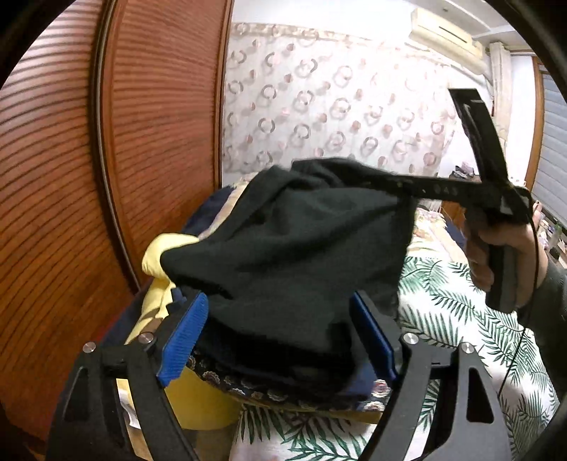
shallower of the spot at pixel (132, 142) and the spot at pixel (253, 270): The spot at pixel (253, 270).
shallower of the spot at pixel (233, 101) and the spot at pixel (345, 212): The spot at pixel (345, 212).
shallower of the spot at pixel (197, 151) and the spot at pixel (326, 82): The spot at pixel (197, 151).
the spot at pixel (244, 200) z-depth: 20cm.
estimated 3D distance, the spot at pixel (233, 101) to the spot at pixel (326, 82): 88cm.
Euclidean the spot at pixel (132, 142)–the spot at pixel (244, 200): 54cm.
distance from the spot at pixel (197, 151) to the spot at pixel (345, 212): 92cm.
